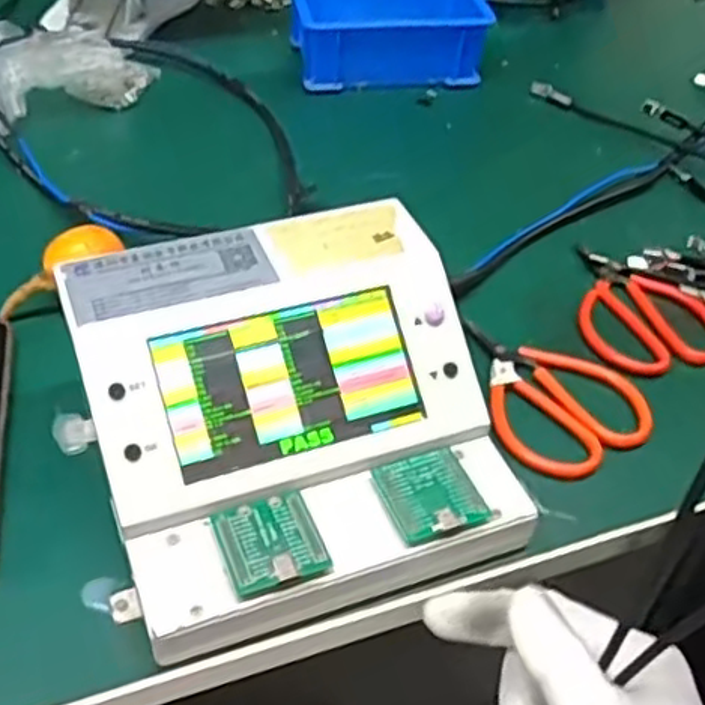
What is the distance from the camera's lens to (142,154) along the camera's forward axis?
598mm

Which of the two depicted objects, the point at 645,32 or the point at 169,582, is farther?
the point at 645,32

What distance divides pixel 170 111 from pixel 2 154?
12.5cm

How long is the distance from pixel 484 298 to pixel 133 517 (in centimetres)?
27.3

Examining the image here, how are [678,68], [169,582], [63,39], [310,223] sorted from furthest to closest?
1. [678,68]
2. [63,39]
3. [310,223]
4. [169,582]

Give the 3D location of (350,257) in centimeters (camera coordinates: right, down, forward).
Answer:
(-0.1, -4.3, 39.8)

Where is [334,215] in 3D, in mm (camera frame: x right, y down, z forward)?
(-9, -65, 415)

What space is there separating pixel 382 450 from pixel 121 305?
0.422ft

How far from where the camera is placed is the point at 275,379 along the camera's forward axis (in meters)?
0.37

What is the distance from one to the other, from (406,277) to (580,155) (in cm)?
29.7

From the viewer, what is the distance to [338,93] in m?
0.66

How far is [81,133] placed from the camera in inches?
23.85

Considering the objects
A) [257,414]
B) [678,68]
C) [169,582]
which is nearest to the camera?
[169,582]

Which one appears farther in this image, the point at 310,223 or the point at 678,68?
the point at 678,68

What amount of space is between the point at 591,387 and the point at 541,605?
0.531 ft

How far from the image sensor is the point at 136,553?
0.34m

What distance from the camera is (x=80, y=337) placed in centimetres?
35.0

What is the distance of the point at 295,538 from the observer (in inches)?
13.54

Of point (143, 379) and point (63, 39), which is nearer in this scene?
point (143, 379)

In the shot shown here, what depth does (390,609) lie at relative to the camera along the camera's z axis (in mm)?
358

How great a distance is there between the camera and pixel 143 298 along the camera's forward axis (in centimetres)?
36.6

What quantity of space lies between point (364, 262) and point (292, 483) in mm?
107

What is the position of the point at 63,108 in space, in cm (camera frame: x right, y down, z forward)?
(-20.8, -17.5, 62.1)
